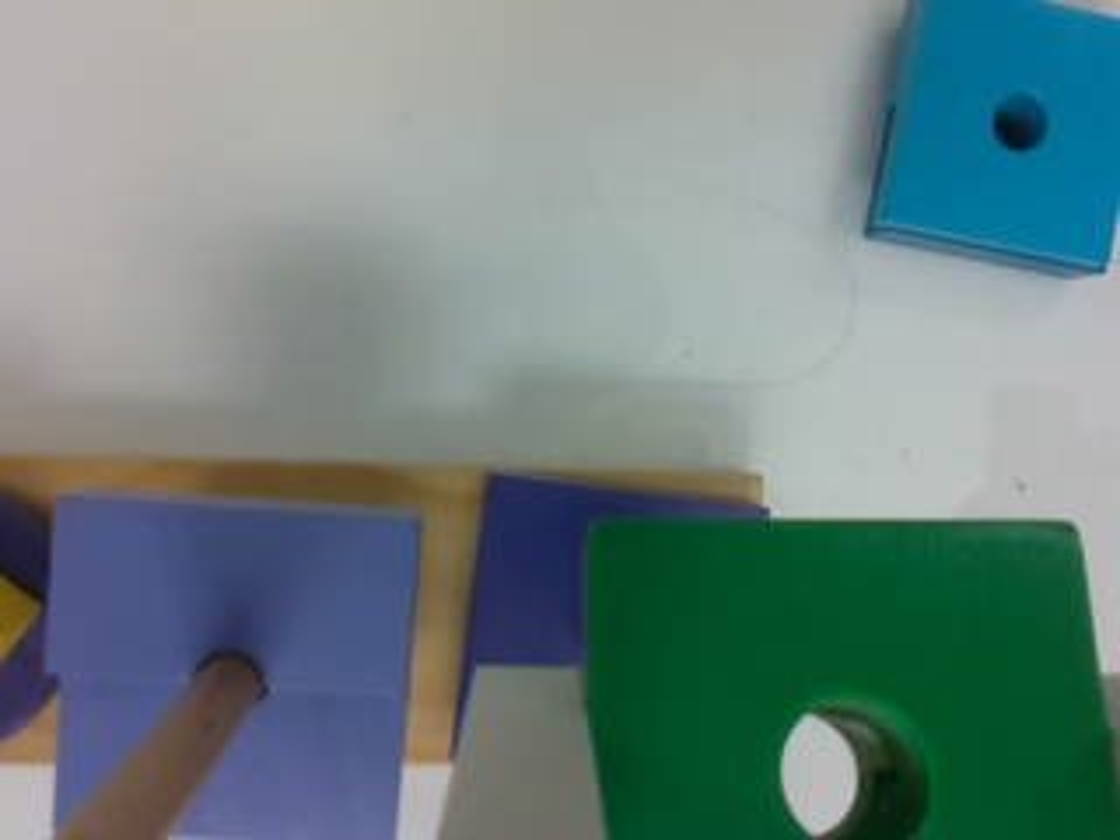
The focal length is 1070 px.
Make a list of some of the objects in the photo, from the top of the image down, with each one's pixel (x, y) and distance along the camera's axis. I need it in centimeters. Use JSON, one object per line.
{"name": "blue block", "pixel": [1002, 138], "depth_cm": 32.7}
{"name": "wooden peg board", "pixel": [449, 498], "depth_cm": 30.9}
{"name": "dark purple block", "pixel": [526, 582], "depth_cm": 29.7}
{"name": "blue block", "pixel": [145, 589], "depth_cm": 23.2}
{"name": "yellow block", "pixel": [19, 610], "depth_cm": 27.1}
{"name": "dark purple block", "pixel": [26, 684], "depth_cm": 28.1}

